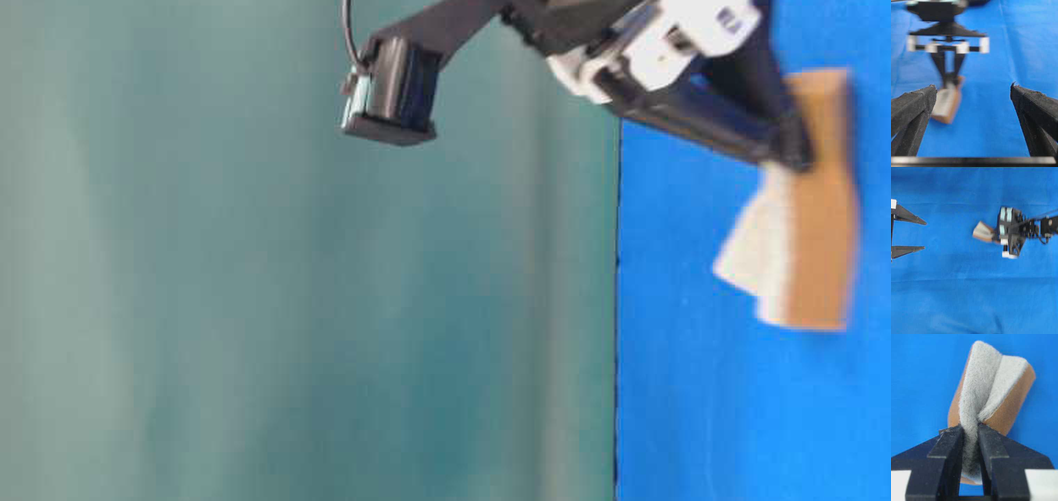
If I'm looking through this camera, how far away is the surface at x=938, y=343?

Looks like 20.1 centimetres.

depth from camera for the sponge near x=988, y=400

That's 16.8 centimetres.

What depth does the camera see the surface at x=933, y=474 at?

7.3 centimetres from the camera.

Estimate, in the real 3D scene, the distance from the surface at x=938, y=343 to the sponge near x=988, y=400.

About 7.5 centimetres.

